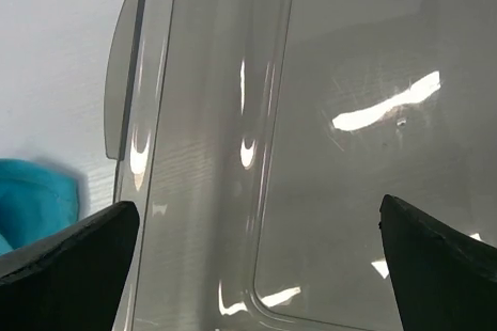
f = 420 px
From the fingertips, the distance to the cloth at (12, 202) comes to 0.25 m.
